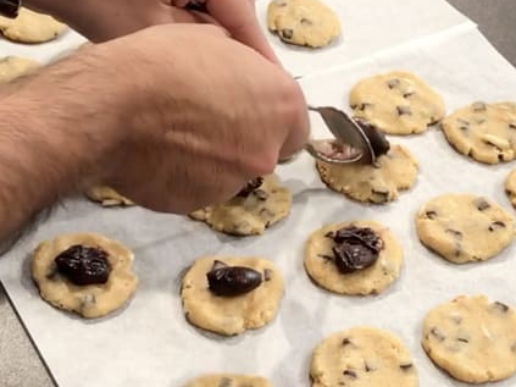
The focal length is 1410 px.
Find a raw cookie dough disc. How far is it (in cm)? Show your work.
Position in the image: (90, 292)
Edge pixels: (32, 267), (136, 285)
Span in the image = sqrt((136 - 32)^2 + (285 - 267)^2) = 106 px
True span: about 6.4 cm
Distance = focal length * true span / span in the image = 1410 * 6.4 / 106 = 85.1 cm
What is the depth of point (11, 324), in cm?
85.4
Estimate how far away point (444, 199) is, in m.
0.926
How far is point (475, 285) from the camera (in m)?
0.888
